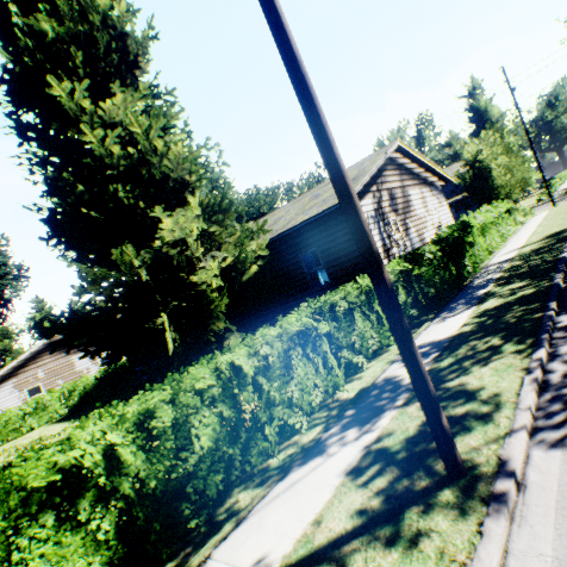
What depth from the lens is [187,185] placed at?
48.5ft

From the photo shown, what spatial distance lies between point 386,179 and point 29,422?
1037 inches

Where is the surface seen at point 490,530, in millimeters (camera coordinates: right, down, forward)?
(1829, 2181, 3200)

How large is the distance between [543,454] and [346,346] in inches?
209

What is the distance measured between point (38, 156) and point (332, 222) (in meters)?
9.74

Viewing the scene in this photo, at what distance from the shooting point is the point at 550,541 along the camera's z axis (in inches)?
117

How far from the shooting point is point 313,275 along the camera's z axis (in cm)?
2691

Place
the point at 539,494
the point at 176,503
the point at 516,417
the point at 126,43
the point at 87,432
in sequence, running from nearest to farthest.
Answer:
1. the point at 539,494
2. the point at 516,417
3. the point at 87,432
4. the point at 176,503
5. the point at 126,43

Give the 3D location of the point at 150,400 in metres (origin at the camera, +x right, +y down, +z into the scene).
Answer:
(-1.78, 1.60, 5.37)

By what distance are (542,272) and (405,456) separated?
9.18m

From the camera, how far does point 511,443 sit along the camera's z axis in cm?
416

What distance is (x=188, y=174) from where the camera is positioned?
579 inches

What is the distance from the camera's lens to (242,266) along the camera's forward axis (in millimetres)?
13926

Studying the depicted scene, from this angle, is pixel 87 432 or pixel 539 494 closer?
pixel 539 494

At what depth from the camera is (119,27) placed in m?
14.0

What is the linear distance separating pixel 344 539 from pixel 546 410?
3047 mm

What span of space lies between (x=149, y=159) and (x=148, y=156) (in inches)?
58.2

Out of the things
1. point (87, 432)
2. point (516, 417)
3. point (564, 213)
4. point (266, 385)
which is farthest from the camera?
point (564, 213)

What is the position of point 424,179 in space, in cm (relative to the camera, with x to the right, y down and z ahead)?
(742, -544, 1935)

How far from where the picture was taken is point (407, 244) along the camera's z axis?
15714mm

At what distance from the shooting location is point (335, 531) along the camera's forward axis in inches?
161

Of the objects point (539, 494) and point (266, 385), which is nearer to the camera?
point (539, 494)

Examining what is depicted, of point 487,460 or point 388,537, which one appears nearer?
point 388,537
